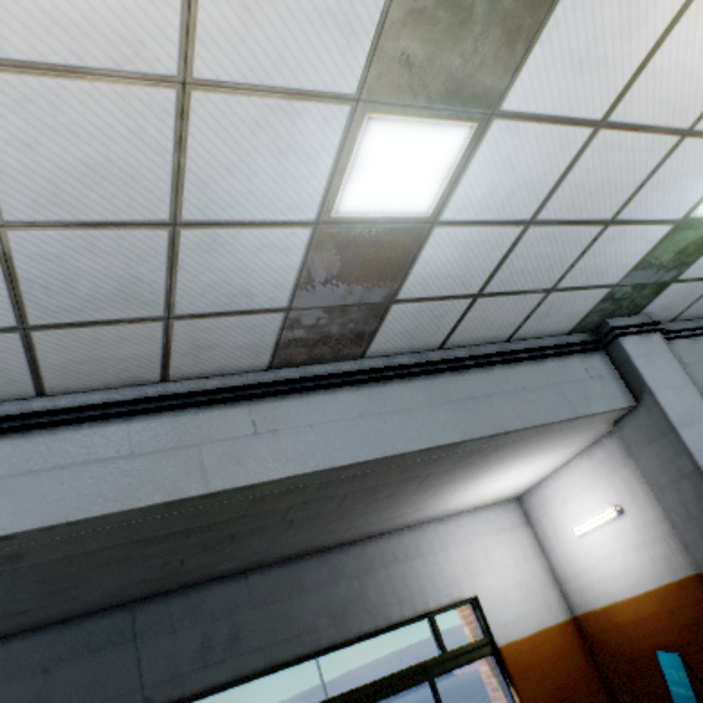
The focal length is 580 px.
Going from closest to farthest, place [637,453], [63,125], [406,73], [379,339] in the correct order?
1. [63,125]
2. [406,73]
3. [379,339]
4. [637,453]

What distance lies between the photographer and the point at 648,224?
5.08 metres

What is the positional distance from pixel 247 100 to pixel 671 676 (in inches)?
262

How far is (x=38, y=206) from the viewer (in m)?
3.03

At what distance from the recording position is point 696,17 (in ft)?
10.9

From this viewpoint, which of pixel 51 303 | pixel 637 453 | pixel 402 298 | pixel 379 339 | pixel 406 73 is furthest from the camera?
pixel 637 453

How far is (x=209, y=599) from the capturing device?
670cm

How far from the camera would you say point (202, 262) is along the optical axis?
3.74 m

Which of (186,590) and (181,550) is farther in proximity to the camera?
(186,590)

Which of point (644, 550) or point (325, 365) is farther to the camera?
point (644, 550)

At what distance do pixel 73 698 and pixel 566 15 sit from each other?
7.14 meters

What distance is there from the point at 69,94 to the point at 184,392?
262 cm

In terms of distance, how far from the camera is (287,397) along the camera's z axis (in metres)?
5.03

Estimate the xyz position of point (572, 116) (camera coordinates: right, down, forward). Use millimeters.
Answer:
(1413, -1492, 3666)

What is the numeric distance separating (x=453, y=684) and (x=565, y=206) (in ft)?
161

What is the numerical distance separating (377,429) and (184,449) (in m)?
1.64

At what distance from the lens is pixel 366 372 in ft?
17.7

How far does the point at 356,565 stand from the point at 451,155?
5.53m

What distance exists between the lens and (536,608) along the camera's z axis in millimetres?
7770

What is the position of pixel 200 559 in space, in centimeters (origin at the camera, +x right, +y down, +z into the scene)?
(-152, 213, 587)

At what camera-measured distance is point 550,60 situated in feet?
10.7

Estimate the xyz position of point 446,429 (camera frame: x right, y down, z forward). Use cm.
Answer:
(89, 74, 532)

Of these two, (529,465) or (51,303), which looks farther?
(529,465)
